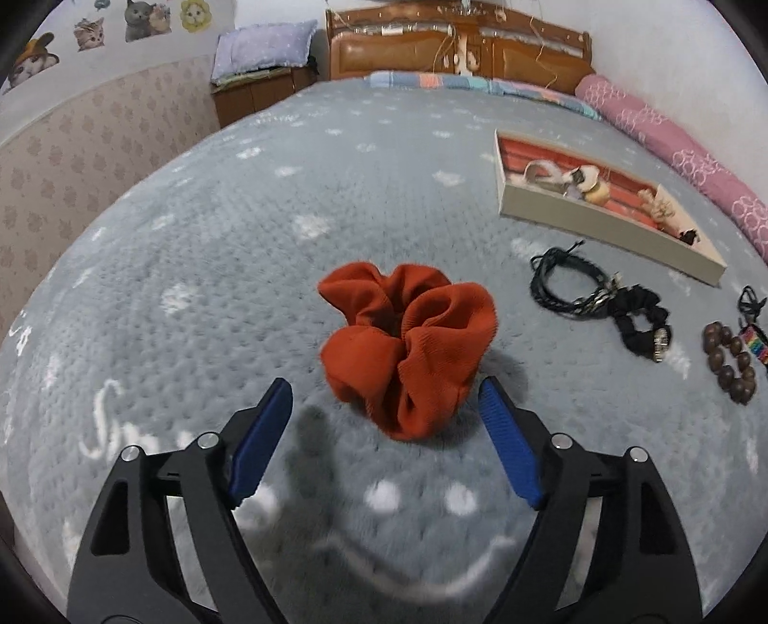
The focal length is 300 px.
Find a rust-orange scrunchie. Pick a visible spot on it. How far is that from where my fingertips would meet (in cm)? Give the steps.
Where the fingertips would meet: pixel (382, 383), depth ≈ 13.1 cm
Rust-orange scrunchie: pixel (420, 332), depth ≈ 10.6 cm
Ahead = object depth - fingertip depth = 10.6 - 13.1 = -2.5 cm
Right of the fingertips ≈ 1.3 cm
Down from the fingertips ≈ -2.5 cm
Total distance = √(ahead² + right² + down²) = √((-2.5)² + 1.3² + (-2.5)²) = 3.8 cm
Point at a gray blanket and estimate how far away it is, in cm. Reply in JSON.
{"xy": [163, 323], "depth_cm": 16.3}
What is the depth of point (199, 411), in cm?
12.1
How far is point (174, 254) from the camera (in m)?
0.220
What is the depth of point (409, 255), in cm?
21.3
